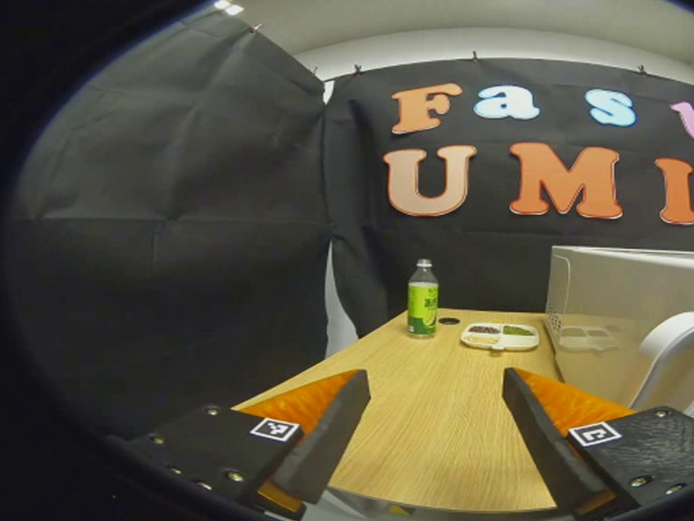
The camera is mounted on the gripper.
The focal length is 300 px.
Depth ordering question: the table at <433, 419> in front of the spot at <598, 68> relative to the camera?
Yes.

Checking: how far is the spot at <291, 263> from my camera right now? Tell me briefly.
Around 108.8 centimetres.

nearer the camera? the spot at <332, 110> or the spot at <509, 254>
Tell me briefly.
the spot at <509, 254>

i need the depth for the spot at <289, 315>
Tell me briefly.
Roughly 108.8 centimetres from the viewpoint.

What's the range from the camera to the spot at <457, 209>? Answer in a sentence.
The spot at <457, 209> sits about 93.9 centimetres away.

